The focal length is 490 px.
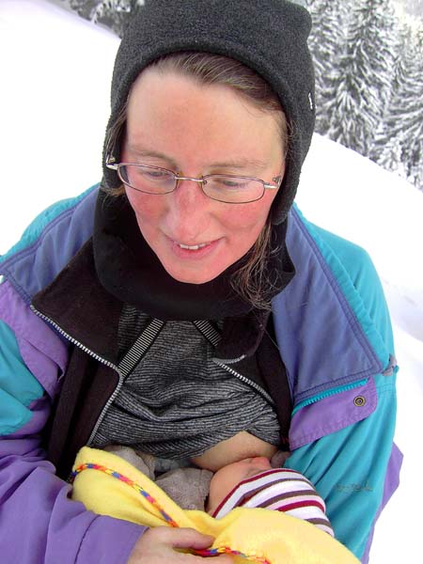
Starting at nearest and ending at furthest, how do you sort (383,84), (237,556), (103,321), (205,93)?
(205,93) < (237,556) < (103,321) < (383,84)

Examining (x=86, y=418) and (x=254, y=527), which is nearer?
(x=254, y=527)

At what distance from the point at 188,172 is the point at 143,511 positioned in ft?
3.17

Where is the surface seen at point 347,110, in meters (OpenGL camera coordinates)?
(6.48, 8.19, -23.30)

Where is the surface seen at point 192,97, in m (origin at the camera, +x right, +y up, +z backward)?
(-0.04, 0.41, -1.10)

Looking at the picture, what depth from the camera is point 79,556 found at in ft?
4.03

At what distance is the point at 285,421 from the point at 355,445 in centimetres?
25

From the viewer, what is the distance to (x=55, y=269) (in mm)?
1594

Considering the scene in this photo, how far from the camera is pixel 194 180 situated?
3.87 feet

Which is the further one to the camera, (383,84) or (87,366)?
(383,84)

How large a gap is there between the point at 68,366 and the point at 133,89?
2.93ft

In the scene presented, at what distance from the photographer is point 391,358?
161 cm

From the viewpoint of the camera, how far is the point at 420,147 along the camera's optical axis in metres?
24.8

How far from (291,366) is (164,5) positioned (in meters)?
1.17

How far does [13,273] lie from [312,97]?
1.04m

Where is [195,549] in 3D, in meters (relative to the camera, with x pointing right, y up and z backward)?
(-0.05, -0.74, -1.34)

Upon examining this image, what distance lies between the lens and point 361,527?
5.29ft

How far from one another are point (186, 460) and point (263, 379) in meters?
0.43

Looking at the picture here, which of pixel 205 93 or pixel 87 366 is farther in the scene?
pixel 87 366

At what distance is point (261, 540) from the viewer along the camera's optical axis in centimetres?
125

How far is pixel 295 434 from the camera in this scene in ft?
5.43

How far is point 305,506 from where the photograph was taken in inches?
57.9

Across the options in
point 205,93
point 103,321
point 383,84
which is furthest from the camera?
point 383,84
